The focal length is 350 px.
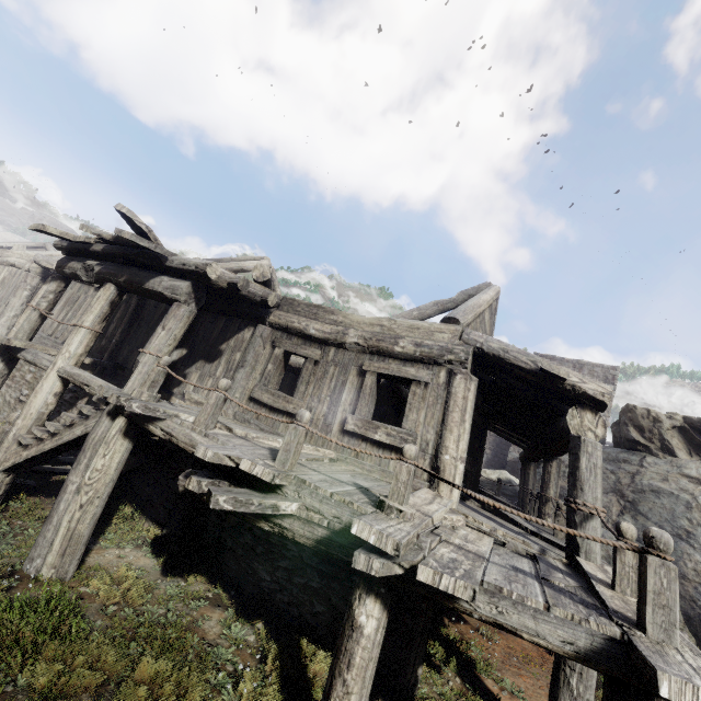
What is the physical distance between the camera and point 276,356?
7.92m

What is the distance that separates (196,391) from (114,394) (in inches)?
117

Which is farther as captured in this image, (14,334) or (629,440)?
(629,440)

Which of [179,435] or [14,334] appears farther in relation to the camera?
[14,334]

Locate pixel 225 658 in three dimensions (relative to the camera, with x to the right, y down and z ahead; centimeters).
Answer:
(-165, 405, 461)

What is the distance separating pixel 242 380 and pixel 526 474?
10.9m

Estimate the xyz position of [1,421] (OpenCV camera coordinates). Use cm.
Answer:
(-1082, 219, 1087)

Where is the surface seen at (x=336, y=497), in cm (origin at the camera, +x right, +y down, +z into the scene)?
(-15, 165, 392)

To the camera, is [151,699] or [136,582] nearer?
[151,699]

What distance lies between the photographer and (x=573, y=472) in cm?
523

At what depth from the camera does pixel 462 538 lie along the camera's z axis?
4566mm

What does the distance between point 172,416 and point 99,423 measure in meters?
1.47

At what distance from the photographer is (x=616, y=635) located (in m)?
2.71

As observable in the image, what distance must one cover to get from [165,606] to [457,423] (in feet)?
17.5

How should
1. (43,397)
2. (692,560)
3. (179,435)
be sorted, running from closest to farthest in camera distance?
(179,435) → (43,397) → (692,560)

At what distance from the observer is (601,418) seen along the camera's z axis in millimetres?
5445

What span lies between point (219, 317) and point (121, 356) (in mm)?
3342

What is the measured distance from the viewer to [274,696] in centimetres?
427

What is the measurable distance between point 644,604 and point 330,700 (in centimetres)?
292

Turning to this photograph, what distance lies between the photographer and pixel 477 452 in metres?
9.90

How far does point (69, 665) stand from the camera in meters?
3.92

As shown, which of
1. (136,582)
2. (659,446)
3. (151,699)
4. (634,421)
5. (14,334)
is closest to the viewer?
(151,699)

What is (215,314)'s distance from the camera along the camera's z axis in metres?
9.06
